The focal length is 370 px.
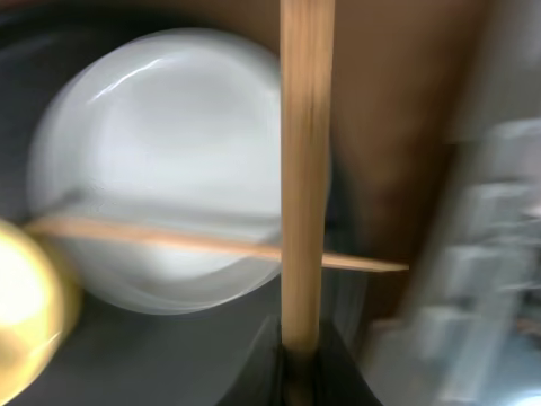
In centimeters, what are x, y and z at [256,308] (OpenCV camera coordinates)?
(-1.0, 7.9, 27.6)

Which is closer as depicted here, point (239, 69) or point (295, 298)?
point (295, 298)

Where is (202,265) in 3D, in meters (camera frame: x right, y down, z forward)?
(-0.050, 0.046, 0.275)

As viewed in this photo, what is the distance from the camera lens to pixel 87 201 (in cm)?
27.6

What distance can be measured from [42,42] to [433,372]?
0.340 meters

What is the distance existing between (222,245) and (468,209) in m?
0.169

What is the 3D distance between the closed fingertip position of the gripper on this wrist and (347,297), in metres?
0.186

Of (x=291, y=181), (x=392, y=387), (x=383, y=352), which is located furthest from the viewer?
(x=383, y=352)

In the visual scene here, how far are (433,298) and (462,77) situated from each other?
0.177 metres

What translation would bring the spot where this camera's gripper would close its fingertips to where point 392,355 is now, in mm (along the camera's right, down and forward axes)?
(74, 66, 140)

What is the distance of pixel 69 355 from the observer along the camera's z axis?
10.96 inches

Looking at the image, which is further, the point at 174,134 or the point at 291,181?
the point at 174,134

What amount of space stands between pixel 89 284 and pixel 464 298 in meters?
0.255

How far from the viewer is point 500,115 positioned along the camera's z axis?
0.218 m

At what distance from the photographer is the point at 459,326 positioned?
0.193 m

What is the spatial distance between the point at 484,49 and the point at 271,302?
260mm

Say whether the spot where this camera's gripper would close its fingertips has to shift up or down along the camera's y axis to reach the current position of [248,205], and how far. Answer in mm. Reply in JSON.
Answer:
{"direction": "up", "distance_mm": 33}

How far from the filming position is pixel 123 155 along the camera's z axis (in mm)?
276

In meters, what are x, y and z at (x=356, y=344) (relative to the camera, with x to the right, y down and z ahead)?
(0.066, 0.108, 0.274)

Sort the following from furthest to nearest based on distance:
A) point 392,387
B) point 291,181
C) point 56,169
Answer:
point 56,169 → point 392,387 → point 291,181

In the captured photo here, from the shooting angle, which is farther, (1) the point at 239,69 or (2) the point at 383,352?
(1) the point at 239,69

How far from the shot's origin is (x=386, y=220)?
277 millimetres

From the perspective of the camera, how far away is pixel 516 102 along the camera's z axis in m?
0.213

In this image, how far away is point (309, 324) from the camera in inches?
3.49

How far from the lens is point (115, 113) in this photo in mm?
275

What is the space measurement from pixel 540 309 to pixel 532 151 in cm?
13.4

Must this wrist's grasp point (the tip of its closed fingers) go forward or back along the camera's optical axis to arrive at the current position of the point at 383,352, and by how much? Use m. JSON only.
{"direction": "forward", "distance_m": 0.151}
